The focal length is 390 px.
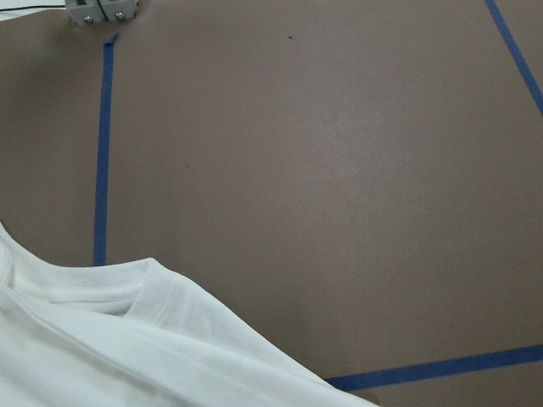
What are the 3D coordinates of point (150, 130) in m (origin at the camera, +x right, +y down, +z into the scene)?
(-0.111, -0.066, 0.358)

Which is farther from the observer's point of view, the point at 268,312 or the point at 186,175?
the point at 186,175

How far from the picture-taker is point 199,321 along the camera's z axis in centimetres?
28.3

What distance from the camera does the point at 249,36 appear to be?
1.324 ft

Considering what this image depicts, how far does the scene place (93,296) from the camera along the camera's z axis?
0.293 metres

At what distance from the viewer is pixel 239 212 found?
32.0cm

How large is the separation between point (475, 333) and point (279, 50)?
0.998 feet

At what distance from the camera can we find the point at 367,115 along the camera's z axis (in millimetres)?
357

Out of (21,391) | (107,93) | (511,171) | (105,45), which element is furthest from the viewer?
(105,45)

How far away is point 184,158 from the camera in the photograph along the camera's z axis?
13.54 inches

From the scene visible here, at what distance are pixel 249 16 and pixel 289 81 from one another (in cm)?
9.9

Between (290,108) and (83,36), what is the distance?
0.238m

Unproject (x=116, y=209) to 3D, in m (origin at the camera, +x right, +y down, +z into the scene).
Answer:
(-0.129, 0.006, 0.326)

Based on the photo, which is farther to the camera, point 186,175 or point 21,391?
point 186,175

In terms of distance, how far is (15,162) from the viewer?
13.72 inches

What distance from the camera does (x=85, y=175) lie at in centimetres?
34.0

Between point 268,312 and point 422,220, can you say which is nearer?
point 268,312

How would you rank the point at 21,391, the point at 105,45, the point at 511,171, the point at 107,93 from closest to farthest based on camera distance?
the point at 21,391
the point at 511,171
the point at 107,93
the point at 105,45

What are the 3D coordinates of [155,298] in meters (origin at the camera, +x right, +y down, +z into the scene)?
(-0.086, 0.072, 0.290)

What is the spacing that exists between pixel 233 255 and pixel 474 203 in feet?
0.650

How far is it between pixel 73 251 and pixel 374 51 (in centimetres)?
33.1

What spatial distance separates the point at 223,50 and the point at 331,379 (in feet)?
1.037

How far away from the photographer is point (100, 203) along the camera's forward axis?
32.9cm
